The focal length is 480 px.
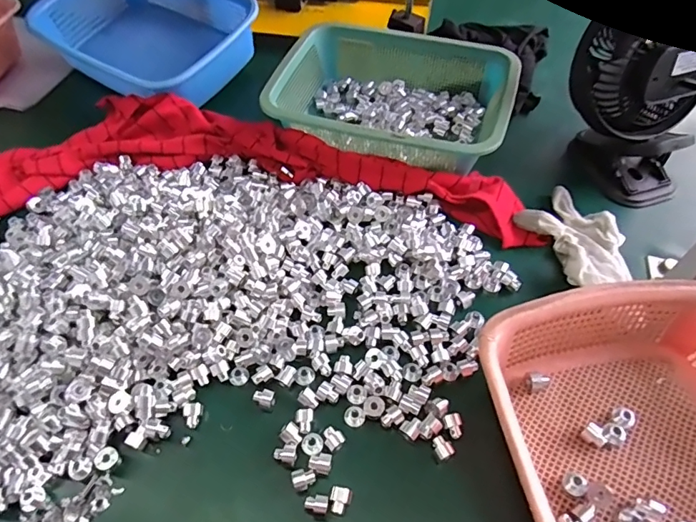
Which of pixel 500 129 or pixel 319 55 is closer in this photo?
pixel 500 129

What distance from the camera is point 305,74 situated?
63.3cm

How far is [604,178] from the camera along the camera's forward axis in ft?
1.792

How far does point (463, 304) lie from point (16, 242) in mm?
446

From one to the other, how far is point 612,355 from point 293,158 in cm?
37.0

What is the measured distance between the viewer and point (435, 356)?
1.375ft

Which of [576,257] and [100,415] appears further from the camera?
[576,257]

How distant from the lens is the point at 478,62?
59.5cm

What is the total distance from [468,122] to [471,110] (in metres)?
0.025

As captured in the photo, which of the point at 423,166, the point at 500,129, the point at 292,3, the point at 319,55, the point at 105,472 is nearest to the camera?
the point at 105,472

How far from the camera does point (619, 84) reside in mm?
463

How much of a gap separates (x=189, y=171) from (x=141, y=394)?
0.871ft

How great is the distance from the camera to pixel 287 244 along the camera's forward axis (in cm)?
48.4

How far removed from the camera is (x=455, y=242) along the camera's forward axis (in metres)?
0.491

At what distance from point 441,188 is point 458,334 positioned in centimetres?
16.6

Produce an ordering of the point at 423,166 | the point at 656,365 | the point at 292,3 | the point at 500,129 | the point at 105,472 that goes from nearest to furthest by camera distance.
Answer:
the point at 105,472
the point at 656,365
the point at 500,129
the point at 423,166
the point at 292,3

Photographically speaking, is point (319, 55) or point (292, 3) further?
point (292, 3)

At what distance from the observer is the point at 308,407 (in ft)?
1.293

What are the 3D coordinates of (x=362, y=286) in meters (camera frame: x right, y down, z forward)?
(0.014, 0.025, 0.461)

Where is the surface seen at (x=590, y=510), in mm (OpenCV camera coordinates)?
(175, 180, 346)

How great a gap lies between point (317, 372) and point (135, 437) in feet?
0.503

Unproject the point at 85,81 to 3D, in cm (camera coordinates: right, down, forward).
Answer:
(-38.9, -26.6, 70.7)

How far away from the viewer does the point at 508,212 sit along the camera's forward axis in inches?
19.92
